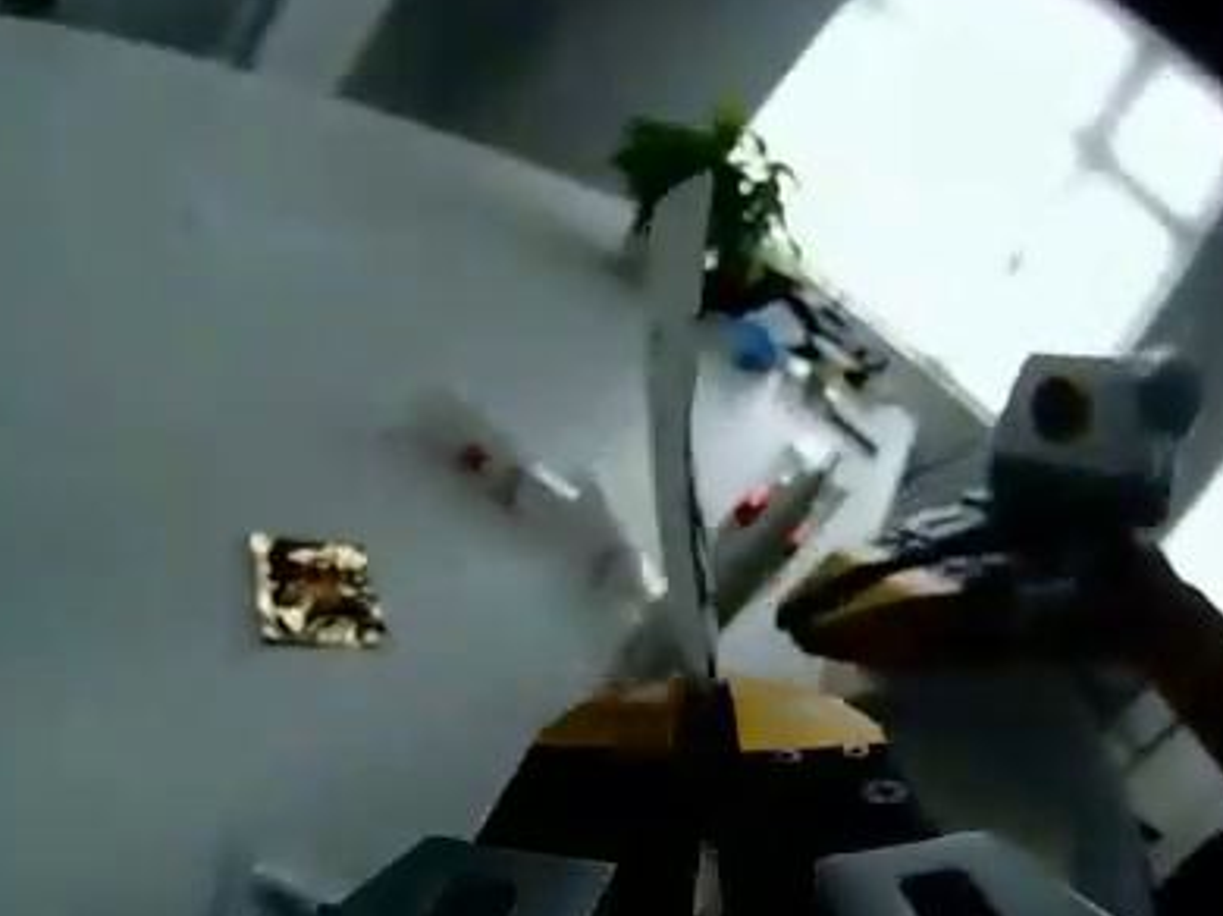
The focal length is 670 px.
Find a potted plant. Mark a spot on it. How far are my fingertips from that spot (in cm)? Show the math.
Where the fingertips would meet: pixel (669, 652), depth ≈ 12.4 cm
Potted plant: pixel (663, 155), depth ≈ 114.5 cm
Ahead = object depth - fingertip depth = 114.5 - 12.4 = 102.1 cm
Right of the fingertips ≈ -3.2 cm
Down from the fingertips ≈ -48.2 cm
Total distance = √(ahead² + right² + down²) = √(102.1² + (-3.2)² + (-48.2)²) = 113.0 cm
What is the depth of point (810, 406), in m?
1.216
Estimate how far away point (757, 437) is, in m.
0.866
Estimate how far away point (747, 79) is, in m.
2.501
